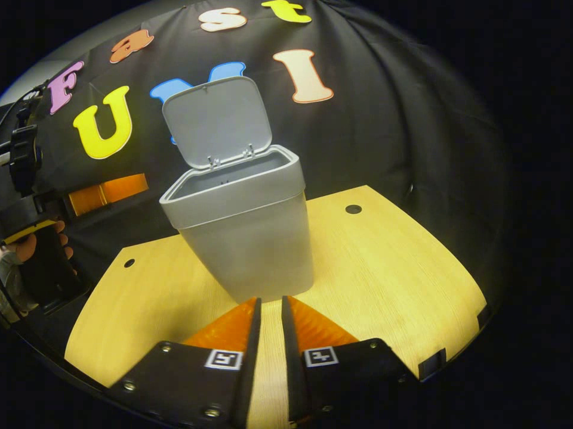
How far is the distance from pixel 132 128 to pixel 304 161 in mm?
679

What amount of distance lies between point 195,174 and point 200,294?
31.4cm

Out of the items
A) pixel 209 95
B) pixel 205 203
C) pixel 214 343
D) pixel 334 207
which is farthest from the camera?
pixel 334 207

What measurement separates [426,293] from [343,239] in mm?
273

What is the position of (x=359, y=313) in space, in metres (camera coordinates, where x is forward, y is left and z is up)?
(0.290, -0.138, -0.202)

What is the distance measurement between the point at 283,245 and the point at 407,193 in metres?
0.809

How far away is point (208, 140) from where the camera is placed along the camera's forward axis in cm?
33.1

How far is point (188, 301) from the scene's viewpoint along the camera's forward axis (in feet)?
1.213

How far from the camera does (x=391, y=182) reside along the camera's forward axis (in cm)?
78.2

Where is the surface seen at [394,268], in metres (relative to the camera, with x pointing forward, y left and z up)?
(0.364, -0.243, -0.133)

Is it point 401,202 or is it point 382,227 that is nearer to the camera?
point 382,227

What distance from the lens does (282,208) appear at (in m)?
0.246

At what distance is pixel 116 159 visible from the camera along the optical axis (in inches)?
18.99

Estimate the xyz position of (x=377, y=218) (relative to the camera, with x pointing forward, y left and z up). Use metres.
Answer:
(0.541, -0.279, -0.014)

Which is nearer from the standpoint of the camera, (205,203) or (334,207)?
(205,203)

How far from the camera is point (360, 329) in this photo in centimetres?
25.7

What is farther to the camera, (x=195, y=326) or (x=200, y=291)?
(x=200, y=291)

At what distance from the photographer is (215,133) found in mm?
327

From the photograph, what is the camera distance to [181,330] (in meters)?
0.291

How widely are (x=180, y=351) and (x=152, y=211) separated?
768mm

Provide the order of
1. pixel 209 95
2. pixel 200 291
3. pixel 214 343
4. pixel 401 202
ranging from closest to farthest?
pixel 214 343, pixel 209 95, pixel 200 291, pixel 401 202

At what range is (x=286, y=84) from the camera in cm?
52.9

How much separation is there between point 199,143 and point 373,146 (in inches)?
26.11
